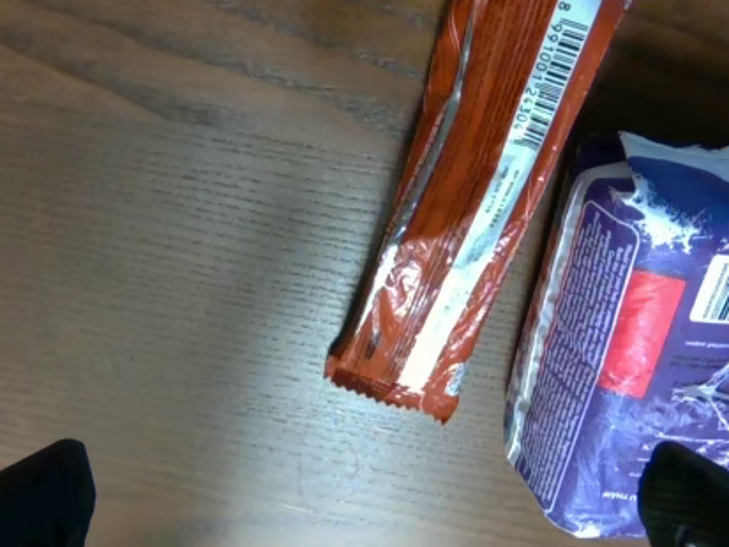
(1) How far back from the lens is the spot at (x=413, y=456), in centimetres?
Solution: 25.2
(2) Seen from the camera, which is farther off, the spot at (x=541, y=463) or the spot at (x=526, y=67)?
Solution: spot at (x=541, y=463)
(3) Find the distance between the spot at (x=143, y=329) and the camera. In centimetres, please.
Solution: 22.3
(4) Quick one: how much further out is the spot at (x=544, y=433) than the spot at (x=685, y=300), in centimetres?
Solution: 4.3
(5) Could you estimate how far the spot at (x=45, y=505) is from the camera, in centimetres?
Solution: 8.6
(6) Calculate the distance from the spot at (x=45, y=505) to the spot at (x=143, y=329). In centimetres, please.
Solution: 14.3
